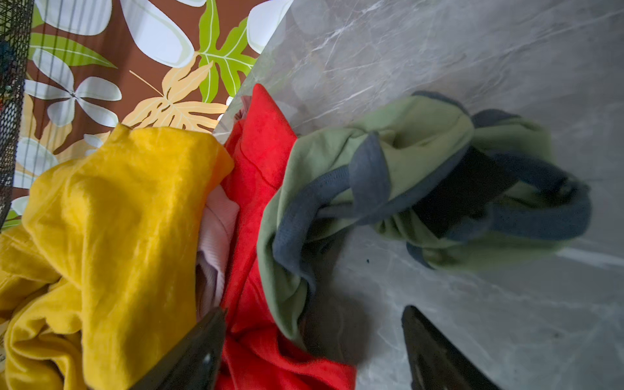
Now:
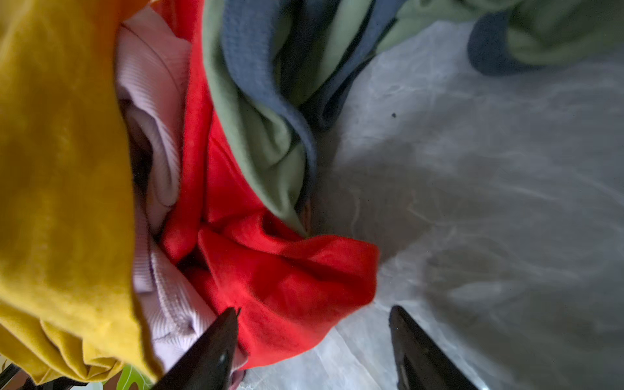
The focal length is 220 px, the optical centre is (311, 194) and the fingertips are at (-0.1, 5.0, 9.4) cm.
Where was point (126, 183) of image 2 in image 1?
[192, 307]
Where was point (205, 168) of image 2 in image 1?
[239, 297]
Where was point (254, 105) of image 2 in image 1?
[282, 265]
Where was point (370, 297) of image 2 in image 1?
out of view
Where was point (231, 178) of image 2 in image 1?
[256, 303]
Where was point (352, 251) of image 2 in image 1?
[338, 373]
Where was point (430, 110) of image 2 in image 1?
[390, 265]
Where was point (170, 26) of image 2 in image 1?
[225, 192]
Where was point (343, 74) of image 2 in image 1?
[335, 235]
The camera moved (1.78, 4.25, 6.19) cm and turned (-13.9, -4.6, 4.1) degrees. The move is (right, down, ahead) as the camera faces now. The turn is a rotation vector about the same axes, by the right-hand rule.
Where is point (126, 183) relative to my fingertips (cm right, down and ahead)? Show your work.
Same point in image 1: (192, 307)
Lens distortion: small
Corrected for the turn = (192, 307) rotated by (13.9, 4.6, -4.1) degrees = (229, 250)
Disparity in x = 229 − 126 = 103 px
Pixels from centre = 229 − 311 = -82 px
Depth = (focal length × move right − pixels from centre × move ahead) / disparity = (220 × 1.78 − (-82) × 6.19) / 103 = (391.6 − (-507.58)) / 103 = 899.18 / 103 = 8.7 cm
Right of the camera = (x − centre x) × depth / focal length = (126 − 311) × 8.7 / 220 = -7.3 cm
Down from the camera = (y − centre y) × depth / focal length = (183 − 194) × 8.7 / 220 = -0.4 cm
Offset = (right, down, depth) − fingertips = (-7.3, -0.4, 8.7) − (-0.1, 5.0, 9.4) = (-7.2, -5.4, -0.7) cm
If I closed now, would that point be between the fingertips? no
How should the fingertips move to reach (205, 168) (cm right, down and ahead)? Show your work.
Same point in image 1: (239, 297)
Lens distortion: small, but non-square pixels can throw off triangulation
Depth by eye ≈ 10.7 cm
Right of the camera = (x − centre x) × depth / focal length = (205 − 311) × 10.7 / 220 = -5.2 cm
Down from the camera = (y − centre y) × depth / focal length = (168 − 194) × 10.7 / 220 = -1.3 cm
Offset = (right, down, depth) − fingertips = (-5.2, -1.3, 10.7) − (-0.1, 5.0, 9.4) = (-5.1, -6.3, 1.3) cm
If I closed now, would that point be between the fingertips? no
